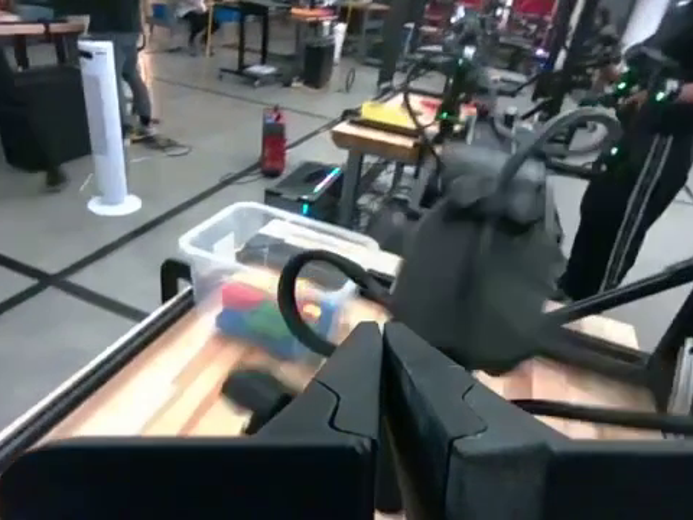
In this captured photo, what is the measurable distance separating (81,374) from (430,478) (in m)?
0.643

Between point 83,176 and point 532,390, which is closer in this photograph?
point 532,390

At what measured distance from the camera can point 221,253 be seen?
0.753 meters

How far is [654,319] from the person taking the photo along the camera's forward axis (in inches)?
88.79

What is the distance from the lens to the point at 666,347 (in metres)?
0.710

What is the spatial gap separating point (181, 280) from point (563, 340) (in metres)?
0.670

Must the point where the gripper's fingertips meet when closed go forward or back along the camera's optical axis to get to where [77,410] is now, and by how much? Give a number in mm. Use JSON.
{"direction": "forward", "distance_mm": 452}

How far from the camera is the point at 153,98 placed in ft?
16.225

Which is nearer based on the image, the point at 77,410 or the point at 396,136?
the point at 77,410

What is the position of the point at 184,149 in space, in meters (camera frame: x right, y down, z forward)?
(-1.335, -0.907, 3.826)

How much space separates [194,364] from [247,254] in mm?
244

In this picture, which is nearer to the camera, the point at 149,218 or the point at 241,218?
the point at 241,218

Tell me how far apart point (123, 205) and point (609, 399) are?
283.9 cm

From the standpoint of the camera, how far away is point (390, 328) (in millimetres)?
101

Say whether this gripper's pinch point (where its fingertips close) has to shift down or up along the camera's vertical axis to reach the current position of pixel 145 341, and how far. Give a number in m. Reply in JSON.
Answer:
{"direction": "down", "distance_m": 0.098}

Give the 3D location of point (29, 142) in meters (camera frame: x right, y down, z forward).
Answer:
(-2.053, -0.762, 2.983)

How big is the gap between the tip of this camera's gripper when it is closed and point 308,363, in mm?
601

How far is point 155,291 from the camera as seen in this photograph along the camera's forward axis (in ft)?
7.216

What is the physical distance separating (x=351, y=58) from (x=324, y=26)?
0.626m

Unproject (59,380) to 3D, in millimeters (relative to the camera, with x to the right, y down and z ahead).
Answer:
(-1036, 436, 1661)

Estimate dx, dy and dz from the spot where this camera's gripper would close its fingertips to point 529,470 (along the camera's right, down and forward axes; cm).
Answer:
(0.8, -0.1, -6.7)

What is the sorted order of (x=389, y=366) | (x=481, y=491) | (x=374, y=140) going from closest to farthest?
(x=481, y=491), (x=389, y=366), (x=374, y=140)

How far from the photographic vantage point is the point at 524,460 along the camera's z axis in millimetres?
43

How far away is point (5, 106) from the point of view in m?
2.803

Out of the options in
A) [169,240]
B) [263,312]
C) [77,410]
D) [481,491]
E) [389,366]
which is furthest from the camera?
[169,240]

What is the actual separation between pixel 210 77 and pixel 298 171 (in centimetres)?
408.7

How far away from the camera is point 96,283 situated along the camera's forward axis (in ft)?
7.132
